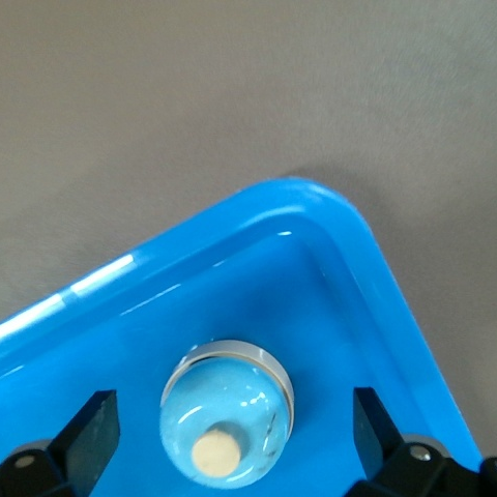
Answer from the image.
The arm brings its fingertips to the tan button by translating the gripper 0.3 inches left, 0.8 inches down and 0.2 inches back.
